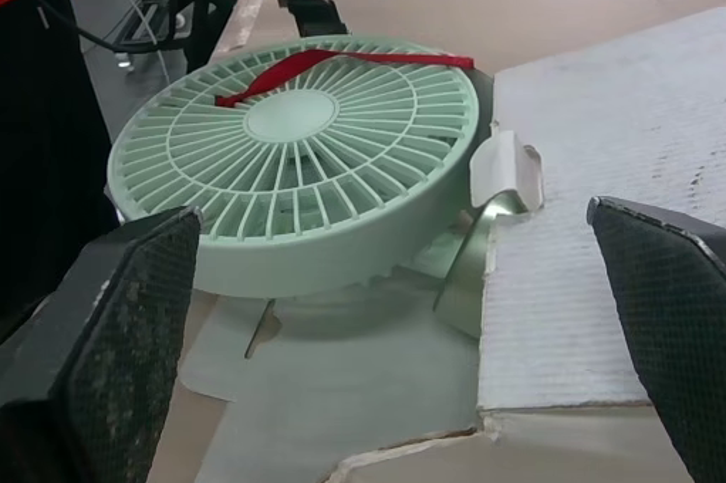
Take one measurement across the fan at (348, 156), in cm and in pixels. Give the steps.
Real span ≈ 12.8 cm
Edges: (119, 210), (476, 127)
Span in pixels = √((476 - 119)² + (210 - 127)²) = 367 px
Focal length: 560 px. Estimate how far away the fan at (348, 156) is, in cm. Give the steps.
Distance = focal length · real span / span in pixels = 560 · 12.8 / 367 = 19.5 cm
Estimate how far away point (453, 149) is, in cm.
18.8
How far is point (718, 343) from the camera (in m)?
0.066
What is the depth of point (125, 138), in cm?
22.6
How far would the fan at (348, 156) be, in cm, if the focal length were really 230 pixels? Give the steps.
Distance = focal length · real span / span in pixels = 230 · 12.8 / 367 = 8.0 cm
